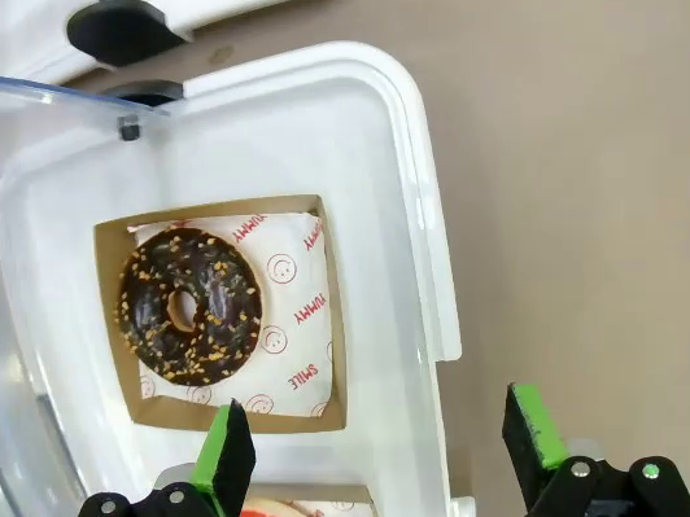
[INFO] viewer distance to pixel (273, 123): 25.8 centimeters
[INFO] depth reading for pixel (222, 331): 24.7 centimeters
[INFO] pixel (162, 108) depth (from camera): 24.6 centimeters
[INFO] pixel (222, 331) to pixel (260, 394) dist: 5.9 centimeters
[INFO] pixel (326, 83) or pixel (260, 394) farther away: Pixel (260, 394)
